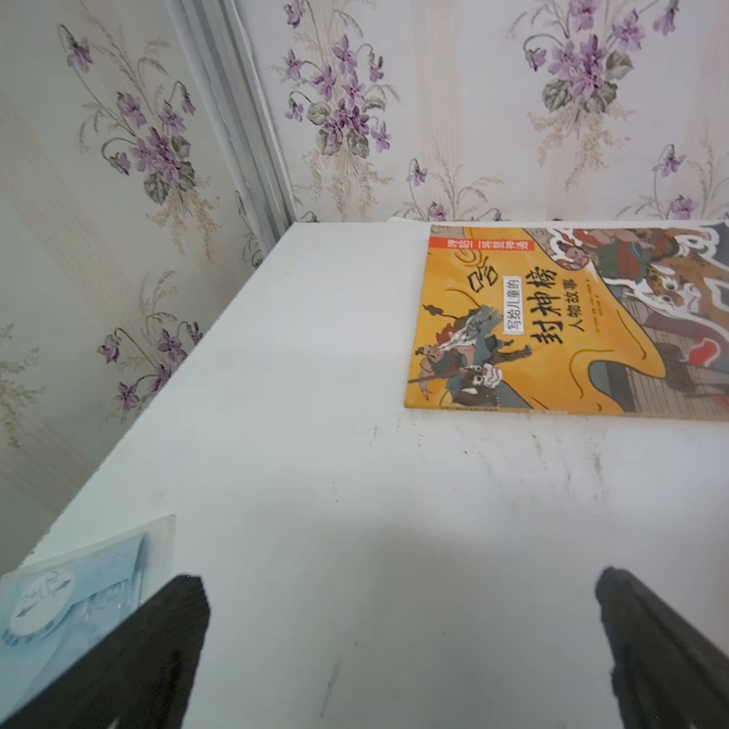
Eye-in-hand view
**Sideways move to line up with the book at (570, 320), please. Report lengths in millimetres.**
114 mm right

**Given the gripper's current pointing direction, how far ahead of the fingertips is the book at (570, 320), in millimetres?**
199 mm

